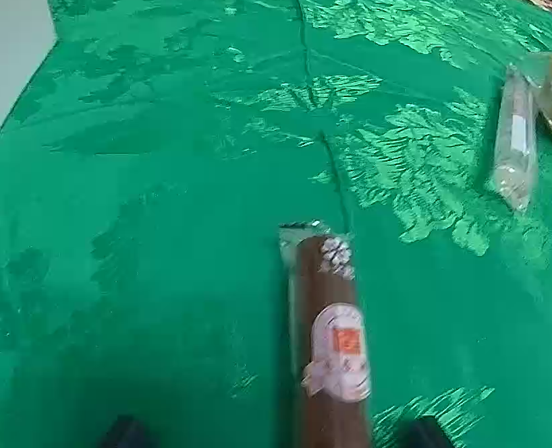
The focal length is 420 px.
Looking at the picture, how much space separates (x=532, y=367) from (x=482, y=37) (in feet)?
1.029

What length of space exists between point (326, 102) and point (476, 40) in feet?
0.656

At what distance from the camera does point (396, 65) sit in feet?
0.847

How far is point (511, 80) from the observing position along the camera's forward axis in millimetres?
235

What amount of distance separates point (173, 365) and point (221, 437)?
0.028 metres

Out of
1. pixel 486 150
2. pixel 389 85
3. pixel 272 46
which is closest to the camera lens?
pixel 486 150

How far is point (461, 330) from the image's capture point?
0.439 feet

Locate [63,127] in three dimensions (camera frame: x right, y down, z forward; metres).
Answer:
(-0.120, -0.061, 0.213)

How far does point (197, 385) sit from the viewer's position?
120 mm

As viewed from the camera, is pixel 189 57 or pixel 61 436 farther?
pixel 189 57

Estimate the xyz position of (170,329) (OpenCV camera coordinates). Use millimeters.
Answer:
(-36, 35, 133)

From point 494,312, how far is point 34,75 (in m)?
0.329

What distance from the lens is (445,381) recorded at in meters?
0.121

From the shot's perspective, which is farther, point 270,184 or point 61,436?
point 270,184

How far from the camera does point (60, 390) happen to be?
117mm

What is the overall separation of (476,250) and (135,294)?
135 mm

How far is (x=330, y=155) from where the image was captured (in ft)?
0.628

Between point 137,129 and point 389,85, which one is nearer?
point 137,129

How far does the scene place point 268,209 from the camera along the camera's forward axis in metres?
0.168

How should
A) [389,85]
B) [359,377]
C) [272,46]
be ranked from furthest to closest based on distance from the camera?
[272,46] → [389,85] → [359,377]

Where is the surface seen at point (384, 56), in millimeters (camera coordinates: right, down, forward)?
(74, -119, 266)

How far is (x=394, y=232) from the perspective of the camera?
0.162m

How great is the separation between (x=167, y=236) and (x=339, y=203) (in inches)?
2.77
